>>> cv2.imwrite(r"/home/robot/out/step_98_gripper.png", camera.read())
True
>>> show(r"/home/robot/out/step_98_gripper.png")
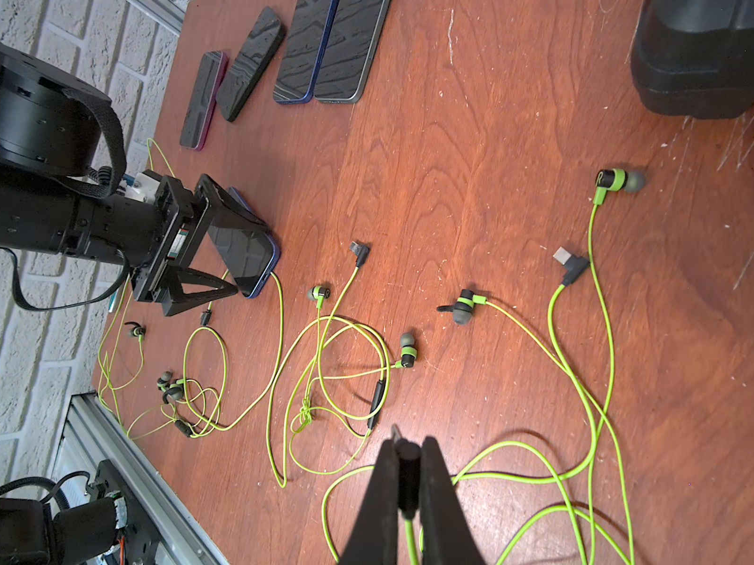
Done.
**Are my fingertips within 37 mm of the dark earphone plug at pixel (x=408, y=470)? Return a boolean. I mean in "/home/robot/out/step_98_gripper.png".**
True

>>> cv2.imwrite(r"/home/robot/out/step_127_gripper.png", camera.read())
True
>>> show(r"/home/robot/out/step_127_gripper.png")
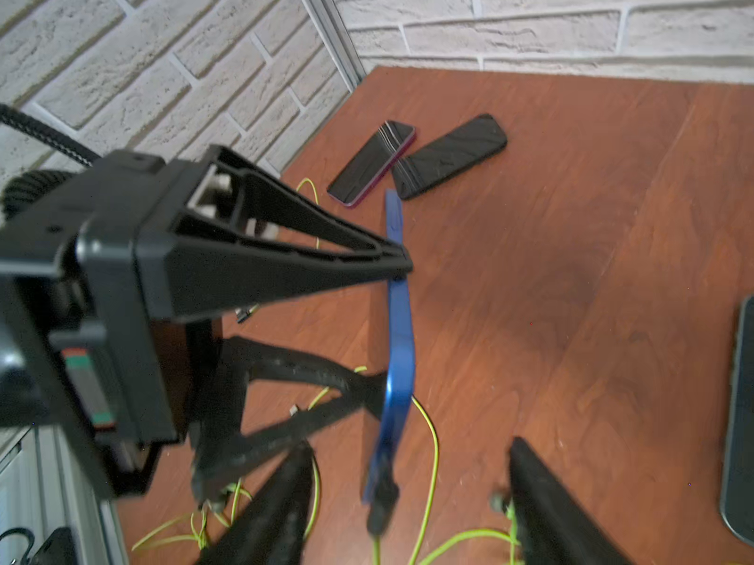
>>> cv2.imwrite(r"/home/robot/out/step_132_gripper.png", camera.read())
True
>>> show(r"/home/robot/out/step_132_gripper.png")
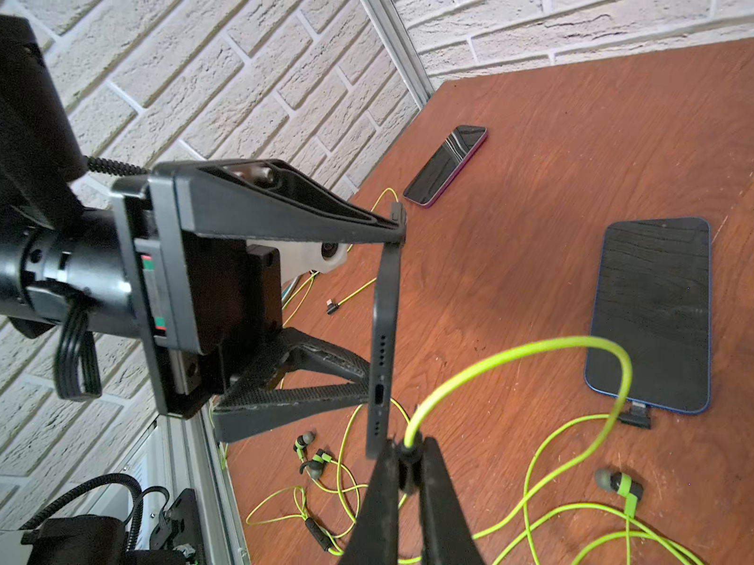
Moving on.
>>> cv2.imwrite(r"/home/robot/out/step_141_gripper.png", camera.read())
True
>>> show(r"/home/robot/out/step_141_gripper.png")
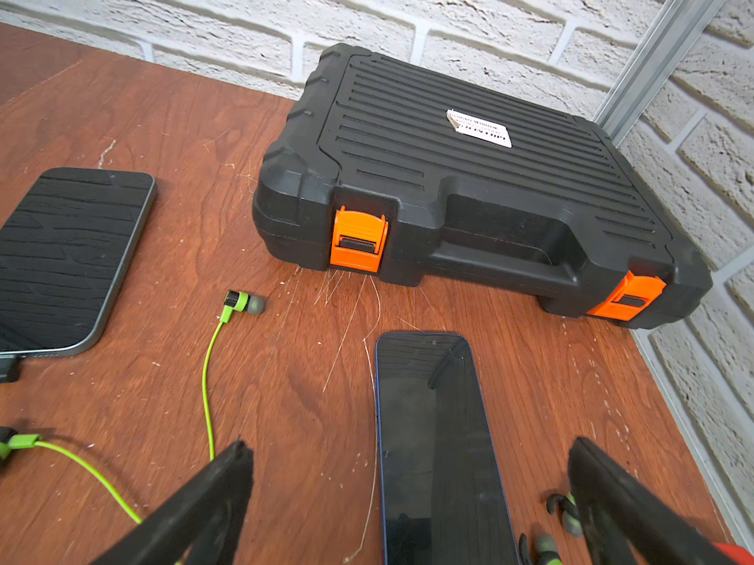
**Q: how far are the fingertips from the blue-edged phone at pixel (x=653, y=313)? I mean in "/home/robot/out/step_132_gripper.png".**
228 mm

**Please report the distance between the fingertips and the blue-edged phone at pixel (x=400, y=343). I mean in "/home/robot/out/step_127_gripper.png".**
32 mm

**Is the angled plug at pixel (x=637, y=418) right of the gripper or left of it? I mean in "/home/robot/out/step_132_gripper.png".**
Right

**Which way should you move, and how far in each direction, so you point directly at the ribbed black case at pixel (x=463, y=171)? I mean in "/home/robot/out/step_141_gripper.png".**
37 mm right / 48 mm up

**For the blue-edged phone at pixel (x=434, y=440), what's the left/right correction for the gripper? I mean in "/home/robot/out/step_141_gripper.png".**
13 mm right

